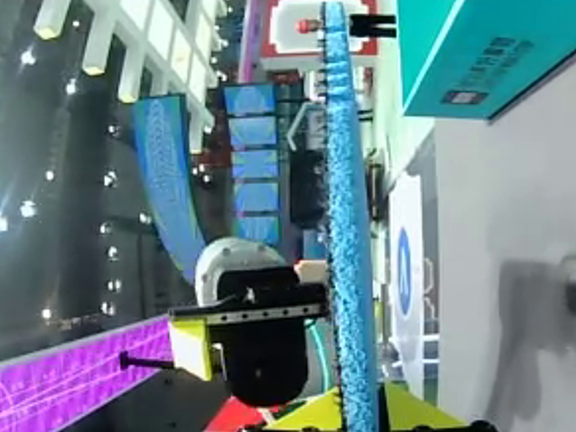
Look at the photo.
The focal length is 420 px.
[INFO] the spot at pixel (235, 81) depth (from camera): 314 inches
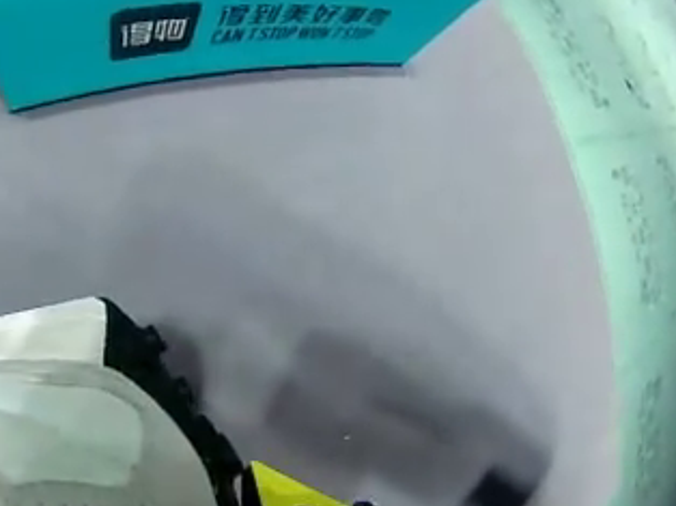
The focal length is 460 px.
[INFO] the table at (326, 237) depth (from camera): 14 inches
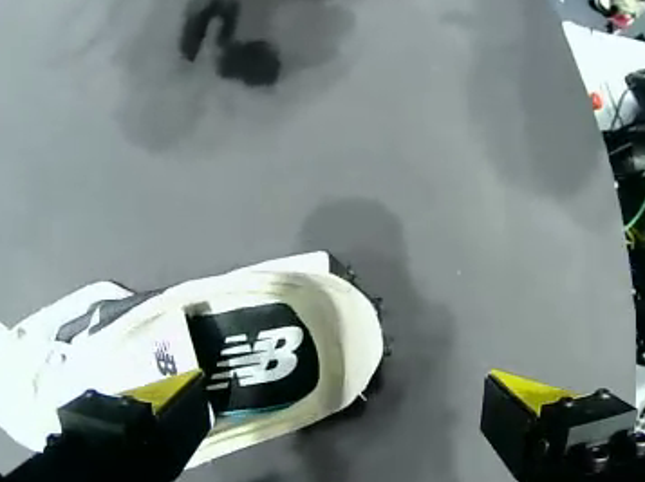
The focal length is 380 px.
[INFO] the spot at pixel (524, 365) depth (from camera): 10 inches
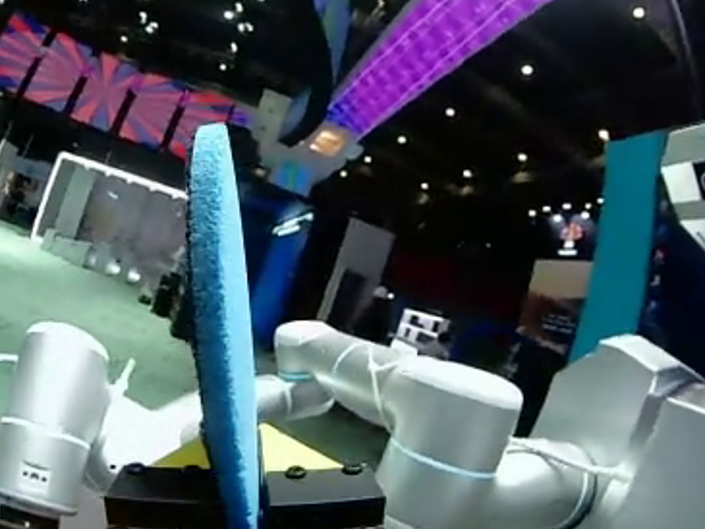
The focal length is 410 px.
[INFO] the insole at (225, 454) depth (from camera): 3 inches
